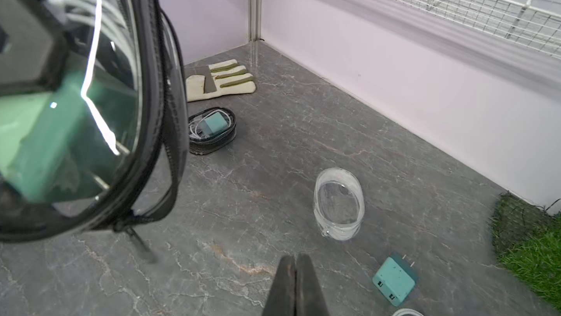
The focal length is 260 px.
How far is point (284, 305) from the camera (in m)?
0.069
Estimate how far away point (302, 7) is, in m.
0.723
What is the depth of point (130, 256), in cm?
35.1
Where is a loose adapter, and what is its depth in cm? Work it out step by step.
Location: (395, 281)
Edges: (381, 293), (410, 265)
Apparent span = sqrt((410 - 381)^2 + (293 - 265)^2) = 40 px
True span ≈ 5.2 cm
Depth = focal length * true span / apparent span = 260 * 5.2 / 40 = 33.8 cm
